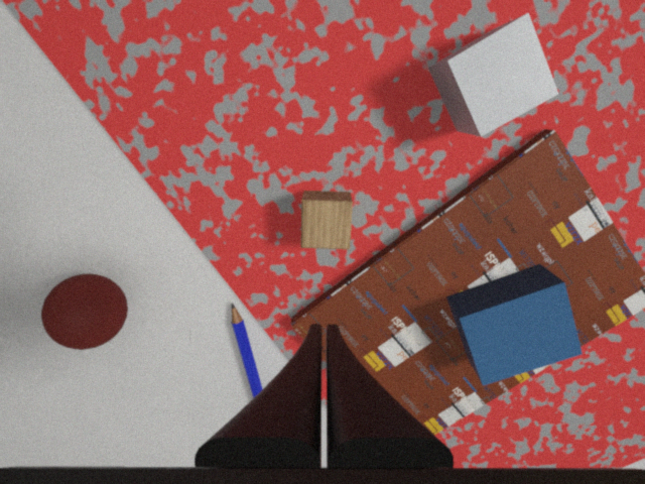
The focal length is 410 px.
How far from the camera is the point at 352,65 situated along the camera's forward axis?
20.9 cm

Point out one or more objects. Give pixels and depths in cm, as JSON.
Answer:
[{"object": "block", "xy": [515, 324], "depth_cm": 21.4}, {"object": "cube", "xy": [326, 219], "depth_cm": 20.8}, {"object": "pencil", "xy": [246, 352], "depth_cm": 25.8}, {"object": "ball", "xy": [84, 312], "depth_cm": 21.5}, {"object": "book", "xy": [470, 253], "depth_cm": 22.9}]

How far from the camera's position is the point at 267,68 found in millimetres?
210

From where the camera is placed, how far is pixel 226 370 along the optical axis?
0.890ft

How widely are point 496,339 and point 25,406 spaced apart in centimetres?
31.2

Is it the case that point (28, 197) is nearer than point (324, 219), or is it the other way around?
point (324, 219)

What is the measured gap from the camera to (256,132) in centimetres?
22.0

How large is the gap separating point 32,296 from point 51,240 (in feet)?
0.14

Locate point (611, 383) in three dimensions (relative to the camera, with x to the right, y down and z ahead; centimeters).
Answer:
(19.0, 9.3, 26.8)

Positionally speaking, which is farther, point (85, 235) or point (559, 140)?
point (85, 235)

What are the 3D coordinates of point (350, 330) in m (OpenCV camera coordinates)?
(0.017, 0.053, 0.246)

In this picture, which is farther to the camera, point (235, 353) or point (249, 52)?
point (235, 353)

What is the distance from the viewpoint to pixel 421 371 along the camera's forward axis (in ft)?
0.83

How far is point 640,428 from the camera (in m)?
0.28

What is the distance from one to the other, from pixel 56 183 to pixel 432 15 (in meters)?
0.22

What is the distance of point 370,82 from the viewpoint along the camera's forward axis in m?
0.21

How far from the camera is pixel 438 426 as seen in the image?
268mm

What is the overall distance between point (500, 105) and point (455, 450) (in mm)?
234
